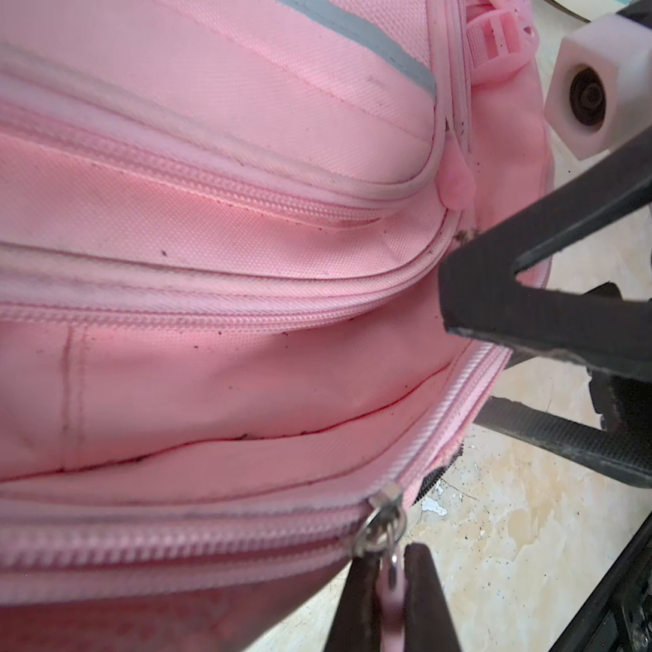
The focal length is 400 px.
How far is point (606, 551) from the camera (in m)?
0.35
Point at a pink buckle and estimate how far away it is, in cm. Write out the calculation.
Position in the image: (502, 36)
Endpoints: (467, 44), (538, 36)
Size in pixels = √((538 − 467)² + (44 − 36)²) = 71 px
Actual size ≈ 3.2 cm
Depth = focal length × actual size ÷ size in pixels = 400 × 3.2 ÷ 71 = 18.0 cm
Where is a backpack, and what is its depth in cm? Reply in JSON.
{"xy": [139, 210], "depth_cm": 9.3}
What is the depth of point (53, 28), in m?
0.08
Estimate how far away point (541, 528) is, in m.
0.30
